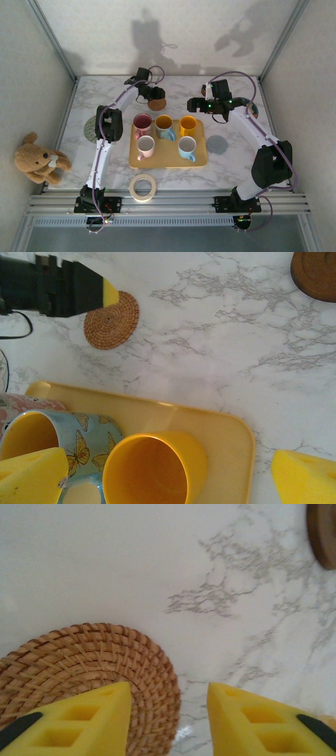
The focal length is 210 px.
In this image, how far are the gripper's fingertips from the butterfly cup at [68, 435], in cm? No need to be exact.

14

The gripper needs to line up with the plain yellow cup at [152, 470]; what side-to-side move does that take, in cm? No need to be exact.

2 to the left

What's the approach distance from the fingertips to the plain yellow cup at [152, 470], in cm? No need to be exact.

12

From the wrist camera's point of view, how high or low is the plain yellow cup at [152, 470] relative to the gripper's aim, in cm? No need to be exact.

14 down

